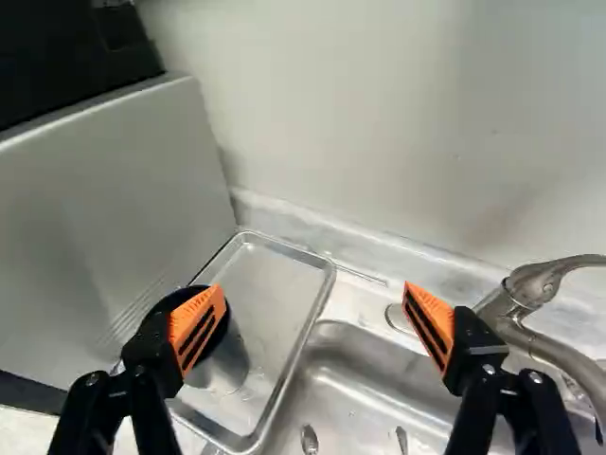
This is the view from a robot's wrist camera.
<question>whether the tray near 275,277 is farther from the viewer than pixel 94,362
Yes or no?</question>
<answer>yes</answer>
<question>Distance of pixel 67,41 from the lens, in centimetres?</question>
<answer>19.3</answer>
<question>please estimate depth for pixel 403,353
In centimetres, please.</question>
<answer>39.5</answer>
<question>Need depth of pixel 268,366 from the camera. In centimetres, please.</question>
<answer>35.2</answer>
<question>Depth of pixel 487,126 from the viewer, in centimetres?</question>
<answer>27.0</answer>
